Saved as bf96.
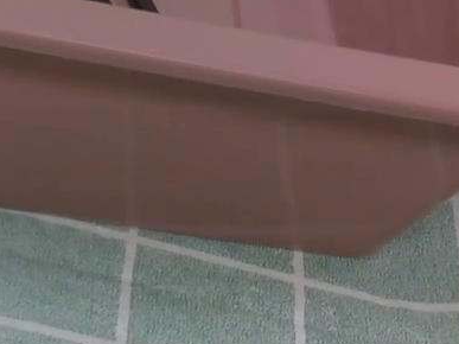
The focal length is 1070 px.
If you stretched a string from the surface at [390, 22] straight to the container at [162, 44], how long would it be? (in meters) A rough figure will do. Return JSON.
{"value_m": 0.16}
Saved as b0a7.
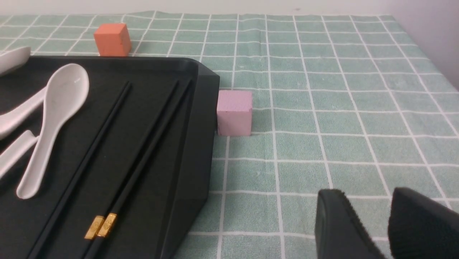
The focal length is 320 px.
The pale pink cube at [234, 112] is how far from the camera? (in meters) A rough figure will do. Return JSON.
{"value_m": 0.34}
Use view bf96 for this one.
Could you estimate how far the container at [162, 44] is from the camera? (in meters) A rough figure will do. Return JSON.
{"value_m": 0.21}
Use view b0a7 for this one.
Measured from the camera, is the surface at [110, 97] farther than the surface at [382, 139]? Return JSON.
{"value": true}
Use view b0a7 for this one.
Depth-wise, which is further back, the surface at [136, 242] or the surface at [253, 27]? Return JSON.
{"value": "surface at [253, 27]"}
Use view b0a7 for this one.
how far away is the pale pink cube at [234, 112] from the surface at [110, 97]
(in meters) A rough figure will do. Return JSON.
{"value_m": 0.17}
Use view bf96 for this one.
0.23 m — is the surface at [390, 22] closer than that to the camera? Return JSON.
{"value": false}
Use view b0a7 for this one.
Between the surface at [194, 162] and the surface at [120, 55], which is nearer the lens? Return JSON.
{"value": "surface at [194, 162]"}
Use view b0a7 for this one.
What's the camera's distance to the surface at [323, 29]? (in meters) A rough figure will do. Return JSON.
{"value_m": 0.54}
